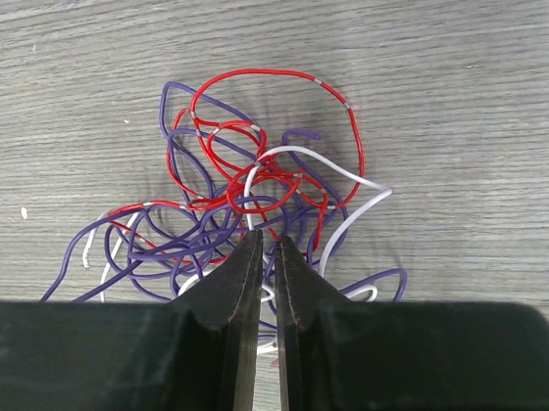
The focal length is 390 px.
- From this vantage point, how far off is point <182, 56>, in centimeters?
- 15.4 centimeters
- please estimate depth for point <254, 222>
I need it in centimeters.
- 17.0 centimeters
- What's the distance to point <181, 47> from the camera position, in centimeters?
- 15.3 centimeters
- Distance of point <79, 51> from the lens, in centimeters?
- 16.4 centimeters
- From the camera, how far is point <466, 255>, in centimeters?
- 15.2 centimeters
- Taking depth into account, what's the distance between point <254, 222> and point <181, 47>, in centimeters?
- 7.9 centimeters
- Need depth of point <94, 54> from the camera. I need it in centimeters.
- 16.2 centimeters
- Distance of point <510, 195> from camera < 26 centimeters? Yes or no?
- Yes
